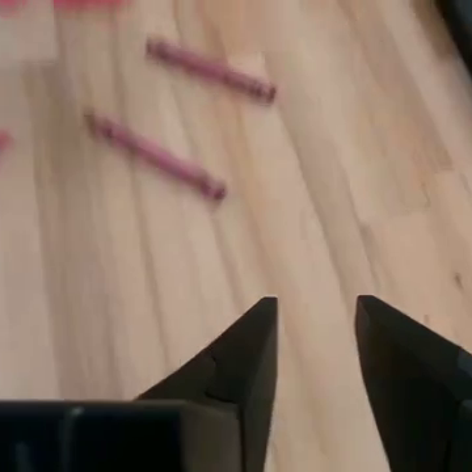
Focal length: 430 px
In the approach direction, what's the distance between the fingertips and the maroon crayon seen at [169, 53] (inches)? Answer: 7.3 inches
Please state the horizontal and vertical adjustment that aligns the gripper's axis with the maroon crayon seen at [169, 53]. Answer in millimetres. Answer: left by 80 millimetres / up by 71 millimetres
